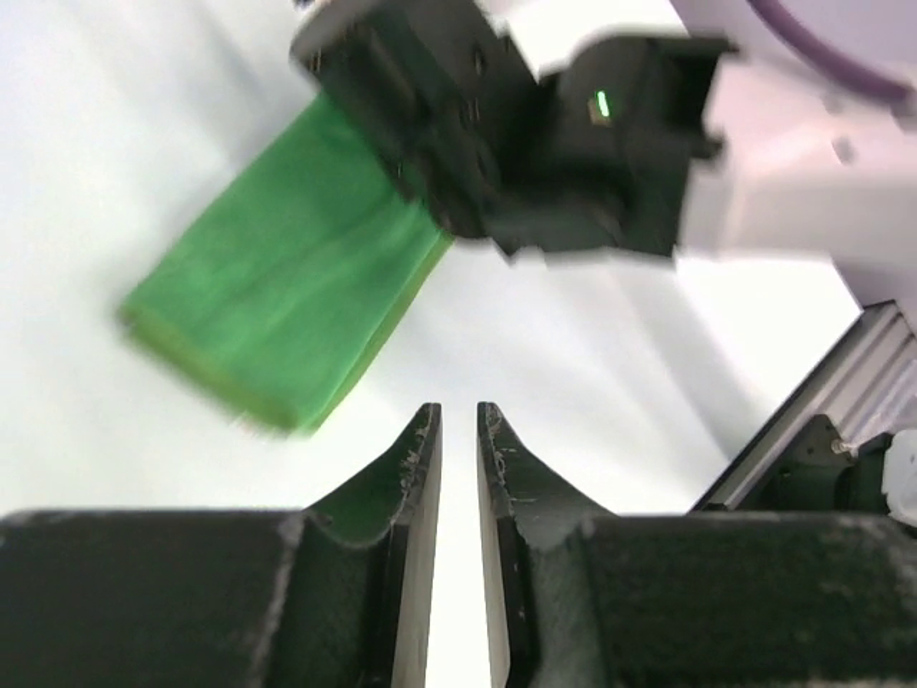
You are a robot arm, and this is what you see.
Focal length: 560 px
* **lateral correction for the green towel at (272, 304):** left
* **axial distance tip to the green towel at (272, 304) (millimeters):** 175
